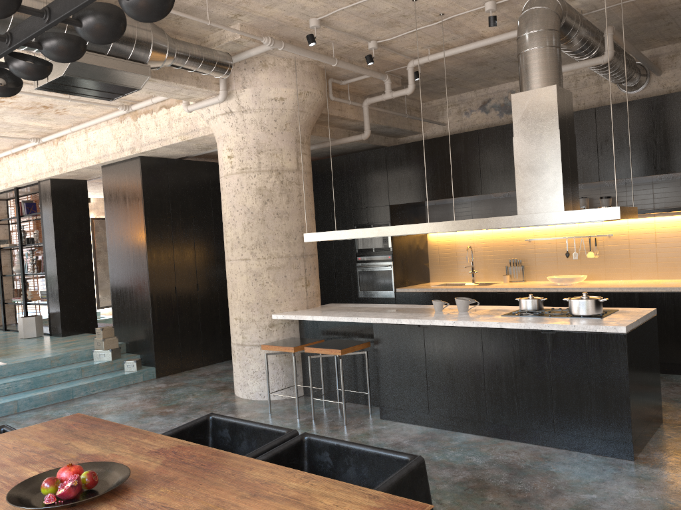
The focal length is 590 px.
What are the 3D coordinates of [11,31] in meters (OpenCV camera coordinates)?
(-1.27, -0.86, 2.28)

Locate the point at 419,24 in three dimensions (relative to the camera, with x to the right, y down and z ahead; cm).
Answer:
(79, -231, 589)

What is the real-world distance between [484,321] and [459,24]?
310 cm

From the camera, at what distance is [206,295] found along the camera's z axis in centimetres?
869

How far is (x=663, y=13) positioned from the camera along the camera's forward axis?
6.04 m

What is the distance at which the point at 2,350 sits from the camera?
8.47 m

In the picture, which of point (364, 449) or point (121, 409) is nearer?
point (364, 449)

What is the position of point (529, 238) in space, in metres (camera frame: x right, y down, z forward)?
(2.67, -0.23, 8.34)

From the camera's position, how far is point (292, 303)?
649cm

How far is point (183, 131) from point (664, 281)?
6011 millimetres

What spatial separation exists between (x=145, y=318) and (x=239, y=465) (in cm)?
603

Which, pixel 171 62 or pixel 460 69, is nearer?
pixel 171 62

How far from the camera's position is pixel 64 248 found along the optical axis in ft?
31.5

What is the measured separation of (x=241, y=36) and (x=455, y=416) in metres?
3.97

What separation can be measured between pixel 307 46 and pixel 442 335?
3.40 metres

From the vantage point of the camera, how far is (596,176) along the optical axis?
677 centimetres

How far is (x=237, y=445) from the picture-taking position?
125 inches

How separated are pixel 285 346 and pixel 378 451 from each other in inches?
125

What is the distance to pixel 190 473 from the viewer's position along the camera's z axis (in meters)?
2.40

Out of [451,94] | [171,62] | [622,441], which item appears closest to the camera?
[622,441]

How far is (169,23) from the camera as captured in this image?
5454 millimetres

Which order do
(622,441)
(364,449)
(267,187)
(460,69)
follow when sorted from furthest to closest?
(460,69), (267,187), (622,441), (364,449)

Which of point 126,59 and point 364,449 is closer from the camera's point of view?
point 364,449
